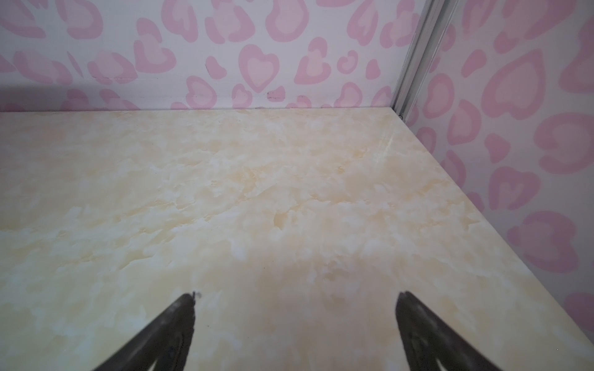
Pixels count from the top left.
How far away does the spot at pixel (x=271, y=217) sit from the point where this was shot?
Approximately 0.231m.

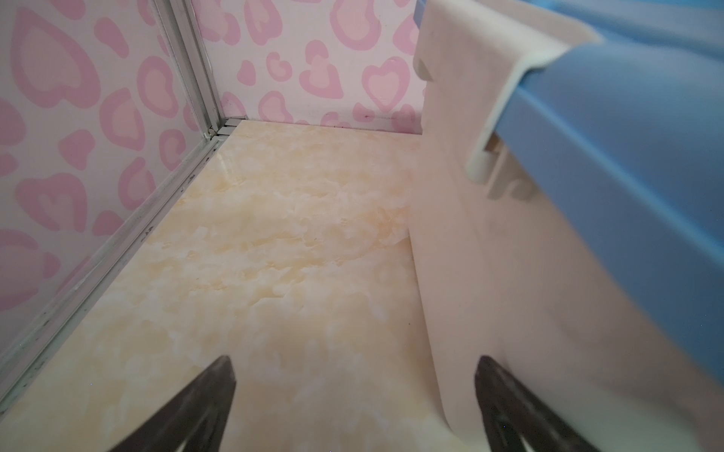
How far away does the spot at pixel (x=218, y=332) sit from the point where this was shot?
Approximately 0.191m.

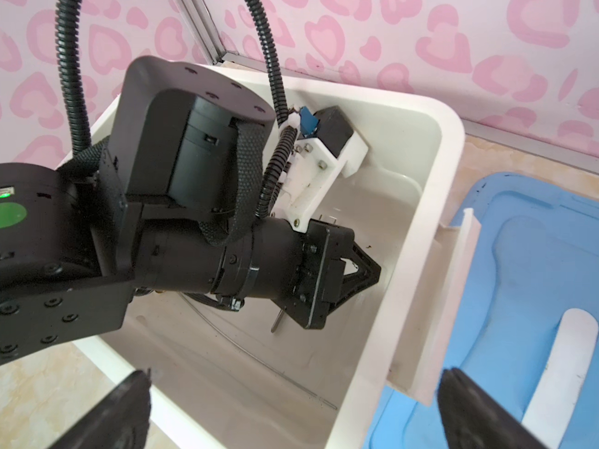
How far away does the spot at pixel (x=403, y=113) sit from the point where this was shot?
Approximately 0.211m.

